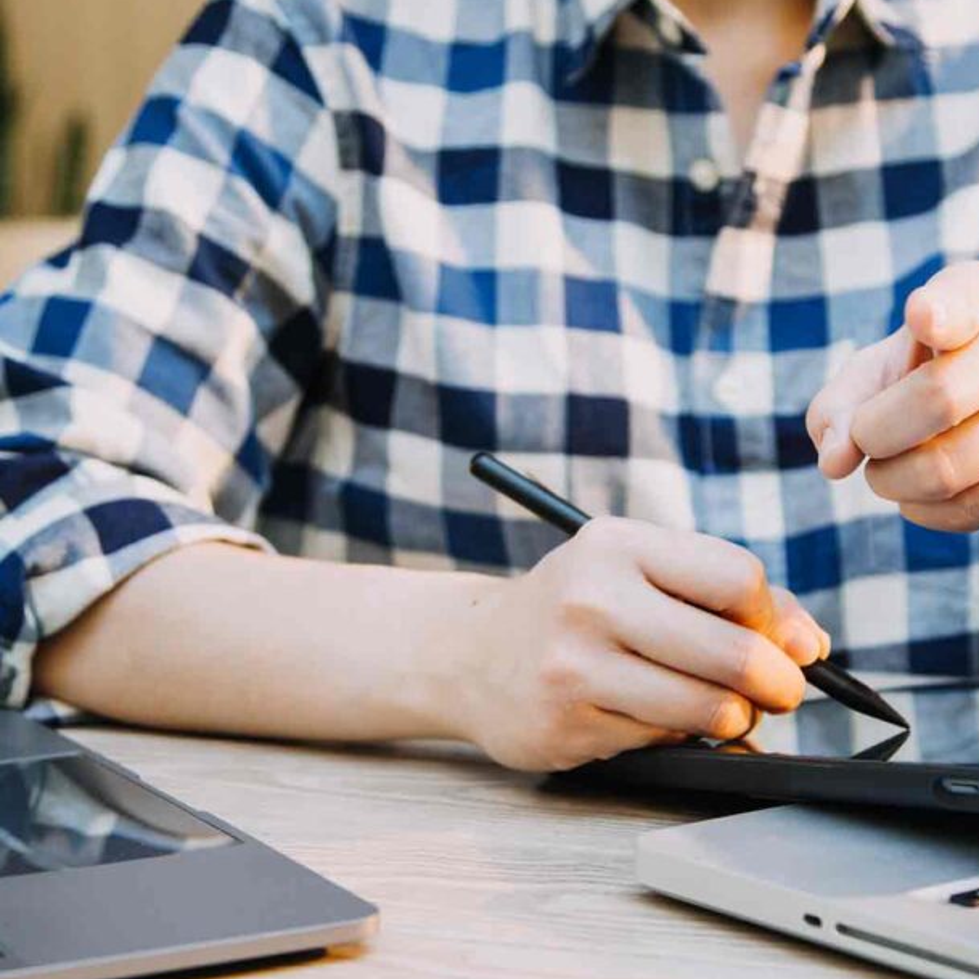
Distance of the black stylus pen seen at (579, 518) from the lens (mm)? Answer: Maybe 849 millimeters.
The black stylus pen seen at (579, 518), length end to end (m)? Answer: Somewhere around 0.155 meters.
